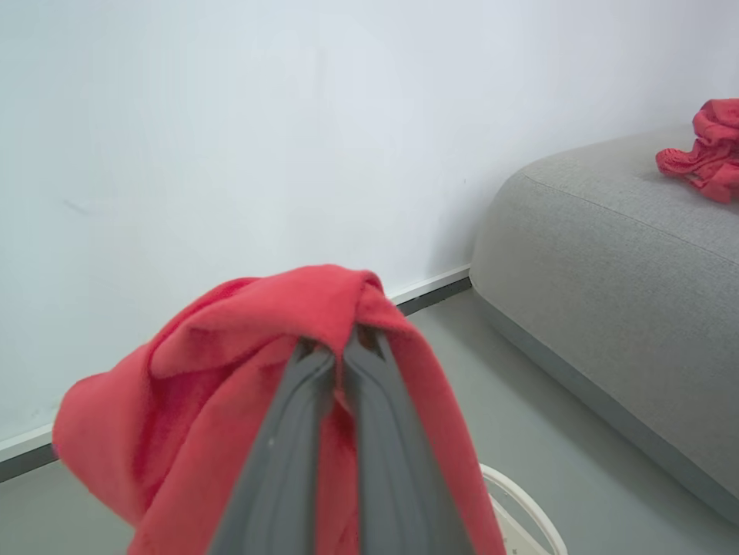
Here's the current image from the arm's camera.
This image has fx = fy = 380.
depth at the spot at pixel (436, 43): 0.530 m
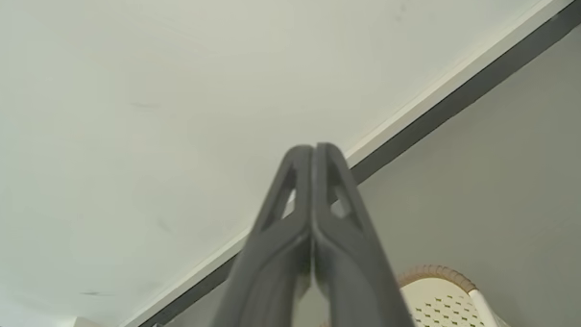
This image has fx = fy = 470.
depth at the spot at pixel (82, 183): 0.763 m
